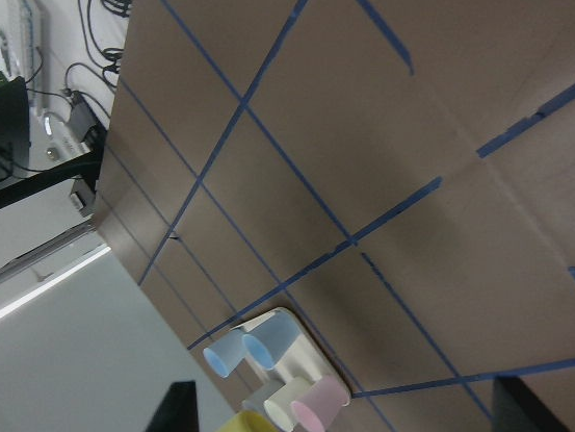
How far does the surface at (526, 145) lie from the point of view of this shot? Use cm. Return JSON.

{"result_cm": 38.3}

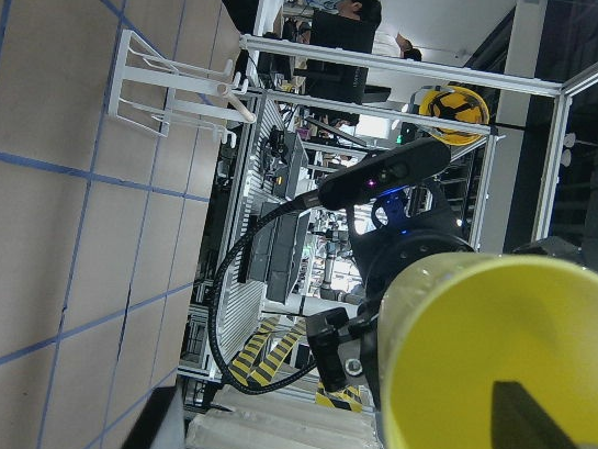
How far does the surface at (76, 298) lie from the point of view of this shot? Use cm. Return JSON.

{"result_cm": 77.4}

